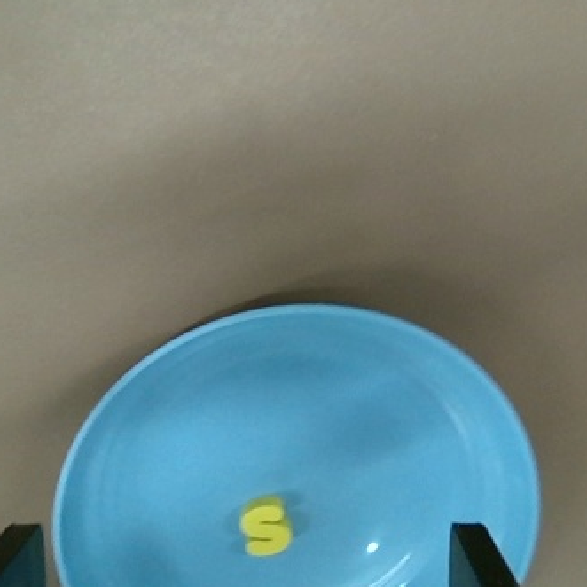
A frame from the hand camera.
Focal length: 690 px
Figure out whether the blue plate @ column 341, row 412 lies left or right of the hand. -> It's right for the blue plate @ column 341, row 412.
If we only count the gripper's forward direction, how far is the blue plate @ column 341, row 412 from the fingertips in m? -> The blue plate @ column 341, row 412: 0.120 m.
